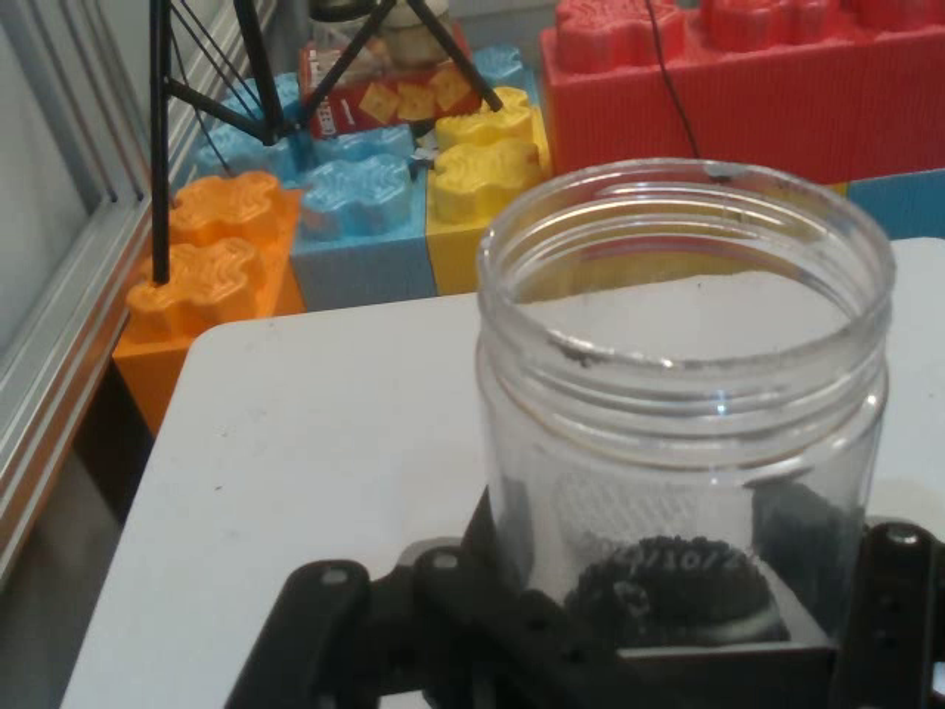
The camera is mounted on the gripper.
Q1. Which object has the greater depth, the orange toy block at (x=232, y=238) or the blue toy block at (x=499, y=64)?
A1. blue toy block

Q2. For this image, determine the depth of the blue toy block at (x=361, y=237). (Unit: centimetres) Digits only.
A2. 95.8

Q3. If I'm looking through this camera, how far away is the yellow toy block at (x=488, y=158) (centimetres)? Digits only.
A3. 98.3

